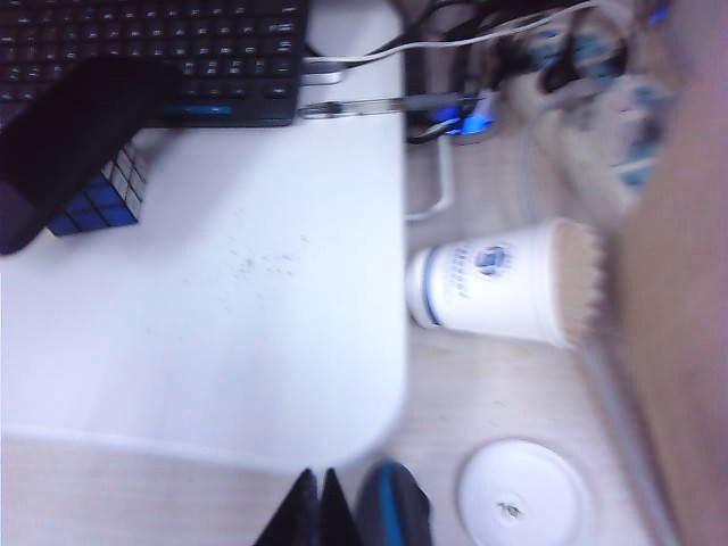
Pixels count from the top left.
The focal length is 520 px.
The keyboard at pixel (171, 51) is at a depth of 41.7 centimeters.
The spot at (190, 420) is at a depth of 27.2 centimeters.
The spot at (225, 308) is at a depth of 31.1 centimeters.
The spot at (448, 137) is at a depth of 46.2 centimeters.
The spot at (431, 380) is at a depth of 33.5 centimeters.
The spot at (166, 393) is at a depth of 28.2 centimeters.
